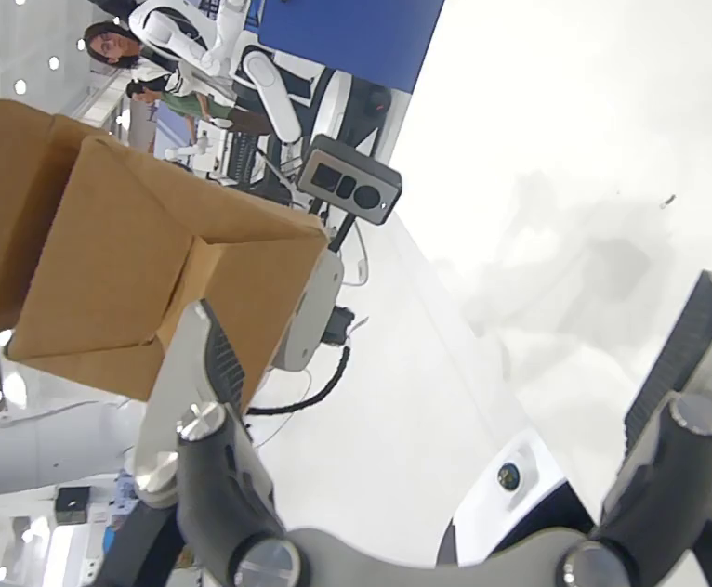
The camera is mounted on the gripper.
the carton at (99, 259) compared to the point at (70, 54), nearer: carton at (99, 259)
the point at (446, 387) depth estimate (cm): 175.8
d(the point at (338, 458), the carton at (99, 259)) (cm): 268.4
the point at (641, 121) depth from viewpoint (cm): 28.4
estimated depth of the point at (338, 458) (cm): 265.8
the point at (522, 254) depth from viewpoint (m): 0.383
